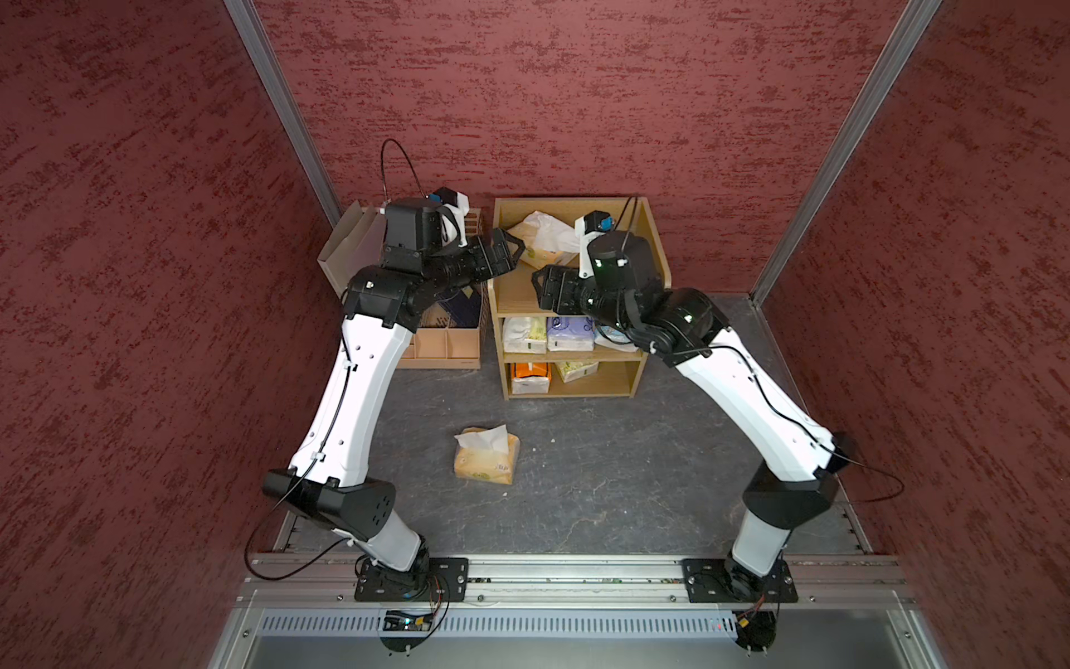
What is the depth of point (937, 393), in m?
0.703
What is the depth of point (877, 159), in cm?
83.0
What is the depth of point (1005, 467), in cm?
59.7
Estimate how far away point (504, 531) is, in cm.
81.4
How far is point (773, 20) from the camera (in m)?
0.734
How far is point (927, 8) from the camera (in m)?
0.706
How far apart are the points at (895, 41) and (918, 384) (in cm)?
63.4
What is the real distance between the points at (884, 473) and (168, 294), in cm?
129.9
